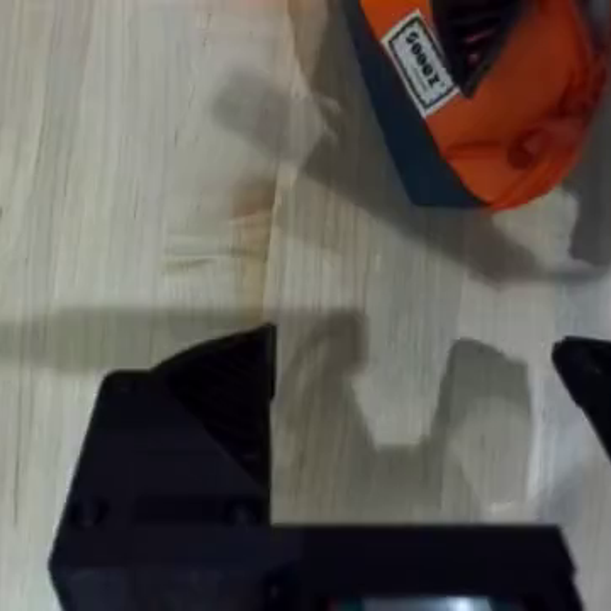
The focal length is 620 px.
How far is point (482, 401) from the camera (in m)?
0.285
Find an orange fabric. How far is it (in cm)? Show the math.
Position in the image: (508, 133)
Opposite edges: (500, 51), (587, 126)
Size in pixels = sqrt((587 - 500)^2 + (126 - 51)^2) = 115 px
True size ≈ 4.2 cm
Distance = focal length * true size / size in pixels = 620 * 4.2 / 115 = 22.6 cm
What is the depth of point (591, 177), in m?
0.301
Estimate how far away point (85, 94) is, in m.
0.275
